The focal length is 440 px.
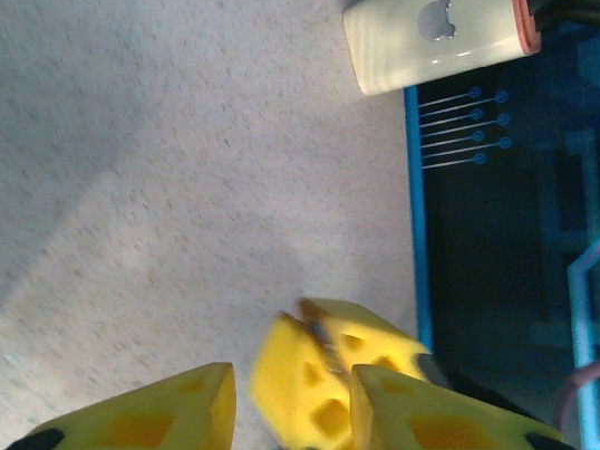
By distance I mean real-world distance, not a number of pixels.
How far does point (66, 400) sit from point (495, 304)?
0.61 meters

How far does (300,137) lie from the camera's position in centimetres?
47.7

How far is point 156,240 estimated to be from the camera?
0.32 meters

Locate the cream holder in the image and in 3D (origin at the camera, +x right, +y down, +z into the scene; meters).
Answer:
(436,27), at (0.159, -0.230, 0.510)

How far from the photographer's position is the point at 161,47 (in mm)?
340

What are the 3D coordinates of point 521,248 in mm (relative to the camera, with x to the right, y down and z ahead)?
(332, 35, 659)

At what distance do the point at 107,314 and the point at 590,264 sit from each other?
61.6 centimetres

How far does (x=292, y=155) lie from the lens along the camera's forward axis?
18.24 inches

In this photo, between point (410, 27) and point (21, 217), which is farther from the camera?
point (410, 27)

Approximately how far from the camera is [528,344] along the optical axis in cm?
64.3

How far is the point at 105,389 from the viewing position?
281 mm

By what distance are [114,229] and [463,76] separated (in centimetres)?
64.3

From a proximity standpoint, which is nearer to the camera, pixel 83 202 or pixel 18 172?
pixel 18 172

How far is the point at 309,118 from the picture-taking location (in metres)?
0.49

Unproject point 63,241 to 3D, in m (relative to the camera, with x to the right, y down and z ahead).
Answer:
(-0.150, 0.011, 0.268)

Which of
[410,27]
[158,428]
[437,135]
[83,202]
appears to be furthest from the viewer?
[437,135]

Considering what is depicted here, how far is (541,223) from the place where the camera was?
0.65 m

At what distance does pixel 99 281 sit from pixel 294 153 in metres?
0.25
